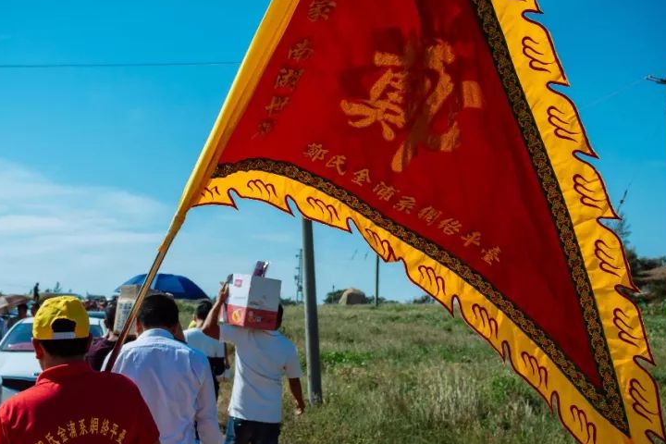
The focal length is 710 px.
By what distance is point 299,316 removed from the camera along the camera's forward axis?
40.8 m

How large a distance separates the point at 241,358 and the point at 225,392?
678 centimetres

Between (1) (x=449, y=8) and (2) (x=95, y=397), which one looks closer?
(2) (x=95, y=397)

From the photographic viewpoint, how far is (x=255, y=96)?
11.8 feet

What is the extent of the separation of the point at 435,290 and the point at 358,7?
140 centimetres

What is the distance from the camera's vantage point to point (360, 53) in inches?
137

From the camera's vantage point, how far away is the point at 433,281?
11.5ft

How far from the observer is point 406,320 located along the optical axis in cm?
3674

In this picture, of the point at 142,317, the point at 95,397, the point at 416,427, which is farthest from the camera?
the point at 416,427

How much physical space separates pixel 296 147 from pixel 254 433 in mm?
3085

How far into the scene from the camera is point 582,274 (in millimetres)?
3194

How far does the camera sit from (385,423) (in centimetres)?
853

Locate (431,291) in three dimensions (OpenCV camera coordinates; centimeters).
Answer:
(48, 34, 349)

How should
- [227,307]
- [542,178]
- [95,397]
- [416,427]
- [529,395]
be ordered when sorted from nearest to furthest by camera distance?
[95,397] < [542,178] < [227,307] < [416,427] < [529,395]

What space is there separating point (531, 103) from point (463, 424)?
6.22m

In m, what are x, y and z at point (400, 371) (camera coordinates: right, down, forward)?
(1.24, 2.73, 13.01)

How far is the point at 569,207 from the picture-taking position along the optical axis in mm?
3163

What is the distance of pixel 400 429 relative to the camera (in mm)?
8329

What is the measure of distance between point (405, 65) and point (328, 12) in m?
0.44

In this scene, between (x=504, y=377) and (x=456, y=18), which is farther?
(x=504, y=377)

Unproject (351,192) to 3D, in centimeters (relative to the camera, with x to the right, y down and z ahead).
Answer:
(9, -15, 368)

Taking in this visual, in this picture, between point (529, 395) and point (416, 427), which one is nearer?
point (416, 427)

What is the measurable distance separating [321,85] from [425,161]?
0.64 metres
